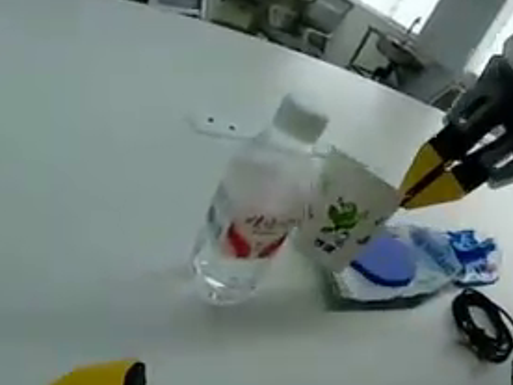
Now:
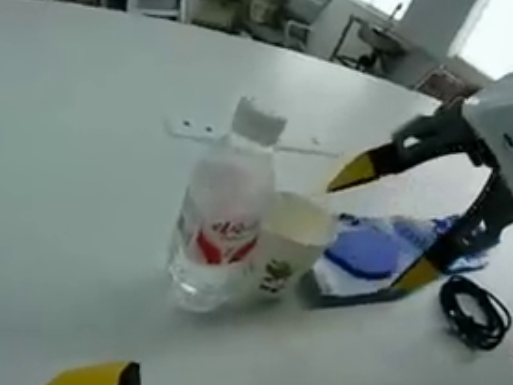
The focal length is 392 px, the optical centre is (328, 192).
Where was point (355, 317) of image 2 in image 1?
[371, 322]
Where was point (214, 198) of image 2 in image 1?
[249, 191]
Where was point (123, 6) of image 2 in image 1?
[145, 0]
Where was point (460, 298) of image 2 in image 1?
[472, 310]
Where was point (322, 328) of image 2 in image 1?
[338, 332]
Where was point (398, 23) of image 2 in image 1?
[416, 37]
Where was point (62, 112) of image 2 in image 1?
[84, 98]
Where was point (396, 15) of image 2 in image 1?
[414, 29]
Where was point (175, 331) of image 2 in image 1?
[193, 326]
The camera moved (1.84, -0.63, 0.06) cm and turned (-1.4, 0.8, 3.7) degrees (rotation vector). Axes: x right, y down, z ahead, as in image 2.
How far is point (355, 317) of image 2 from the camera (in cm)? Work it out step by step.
In image 1: (371, 322)
Lens distortion: too large to triangulate
Estimated depth ≈ 37.6 cm
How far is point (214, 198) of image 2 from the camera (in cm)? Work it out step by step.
In image 1: (249, 191)
Lens distortion: small
With the camera's turn undone = (249, 191) rotated by (1.4, -0.8, -3.7) degrees = (243, 187)
Disparity in x = 243 − 214 = 29 px
Pixels from centre = 243 − 328 = -85 px
Depth = (focal length × move right − pixels from centre × move ahead) ÷ disparity = (392 × 1.84 − (-85) × 0.06) ÷ 29 = (721.28 − (-5.1)) ÷ 29 = 726.38 ÷ 29 = 25.0 cm
